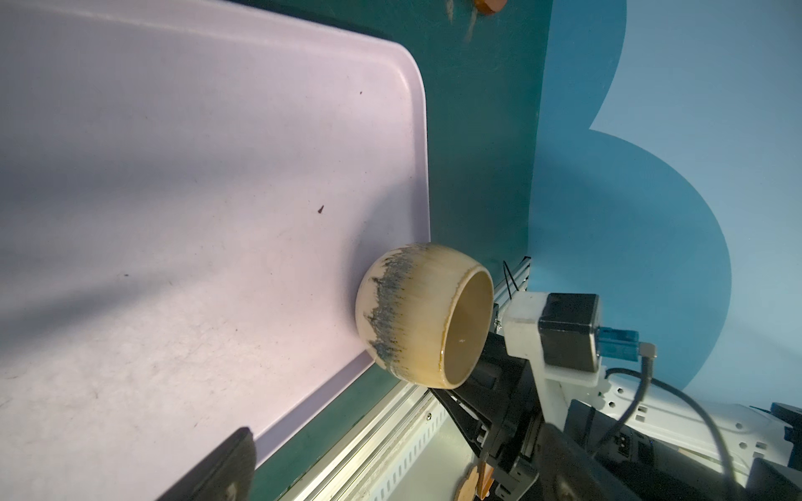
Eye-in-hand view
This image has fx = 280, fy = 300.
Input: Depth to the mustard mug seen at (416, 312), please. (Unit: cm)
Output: 18 cm
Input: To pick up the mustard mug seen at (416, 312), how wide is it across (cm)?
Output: 11 cm
